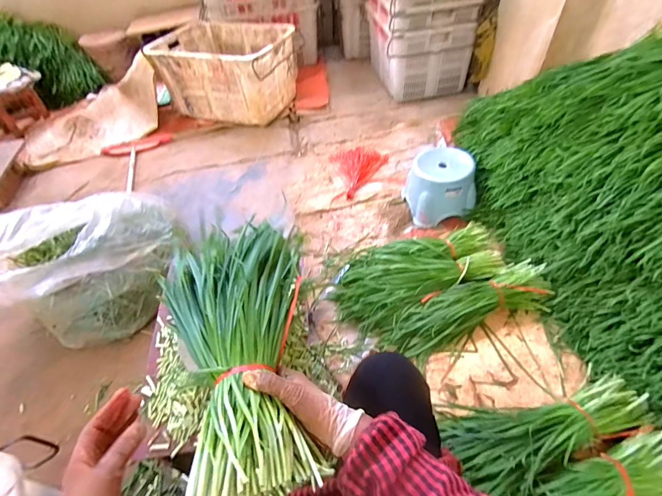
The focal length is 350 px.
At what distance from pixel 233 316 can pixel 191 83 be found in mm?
1544

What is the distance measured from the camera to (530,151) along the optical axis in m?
0.977

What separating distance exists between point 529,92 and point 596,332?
0.686 meters

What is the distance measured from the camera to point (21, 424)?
856 mm

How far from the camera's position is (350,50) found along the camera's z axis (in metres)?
2.071

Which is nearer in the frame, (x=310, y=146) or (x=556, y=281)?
(x=556, y=281)

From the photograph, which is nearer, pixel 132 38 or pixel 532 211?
pixel 532 211

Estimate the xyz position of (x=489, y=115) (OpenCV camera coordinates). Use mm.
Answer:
(525, -439, 1154)

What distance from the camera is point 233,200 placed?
138.7 centimetres

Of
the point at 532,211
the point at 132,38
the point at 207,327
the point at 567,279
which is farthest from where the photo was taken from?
the point at 132,38

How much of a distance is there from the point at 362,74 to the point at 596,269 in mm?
1606

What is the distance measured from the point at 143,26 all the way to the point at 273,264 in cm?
212.3

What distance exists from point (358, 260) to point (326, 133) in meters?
0.804

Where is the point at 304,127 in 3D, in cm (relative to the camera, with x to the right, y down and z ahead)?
(-12.7, -58.6, 169.1)

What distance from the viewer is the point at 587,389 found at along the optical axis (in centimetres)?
78.8

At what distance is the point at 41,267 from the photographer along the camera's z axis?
2.681ft

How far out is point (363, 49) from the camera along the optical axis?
203.8cm

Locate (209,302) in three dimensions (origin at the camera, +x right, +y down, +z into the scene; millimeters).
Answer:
(-176, 78, 505)

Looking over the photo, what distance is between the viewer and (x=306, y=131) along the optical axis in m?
1.677

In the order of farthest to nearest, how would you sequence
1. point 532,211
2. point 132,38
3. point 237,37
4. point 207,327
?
point 132,38
point 237,37
point 532,211
point 207,327

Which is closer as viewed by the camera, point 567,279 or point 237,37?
point 567,279

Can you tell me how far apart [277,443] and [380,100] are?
5.673 feet

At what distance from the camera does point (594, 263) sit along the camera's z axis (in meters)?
0.803
